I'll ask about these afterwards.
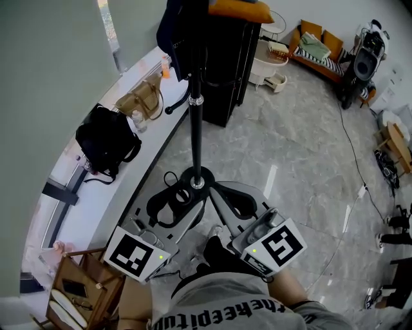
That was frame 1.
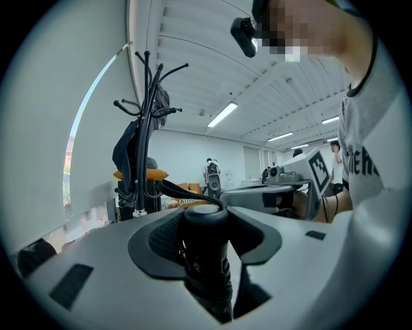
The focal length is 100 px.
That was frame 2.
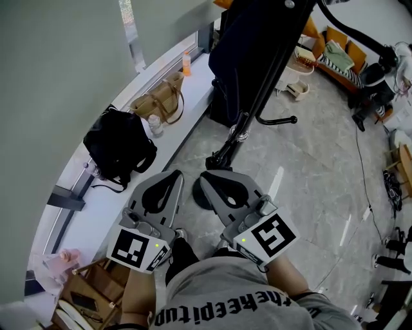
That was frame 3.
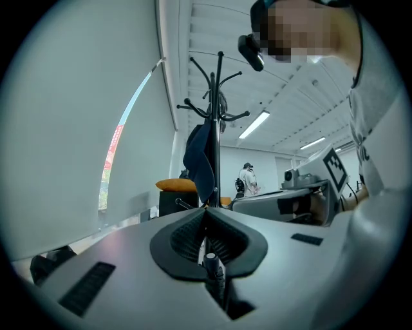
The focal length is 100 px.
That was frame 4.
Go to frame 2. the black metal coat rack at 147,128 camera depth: 0.4 m
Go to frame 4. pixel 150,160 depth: 1.1 m
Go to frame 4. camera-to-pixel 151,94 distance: 0.9 m
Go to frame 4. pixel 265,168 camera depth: 3.5 m
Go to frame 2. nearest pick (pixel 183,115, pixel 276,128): pixel 183,115
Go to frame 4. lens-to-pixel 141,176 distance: 0.9 m
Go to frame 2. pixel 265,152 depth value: 4.7 m
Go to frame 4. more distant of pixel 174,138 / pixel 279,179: pixel 279,179
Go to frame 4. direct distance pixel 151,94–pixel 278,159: 4.8 m
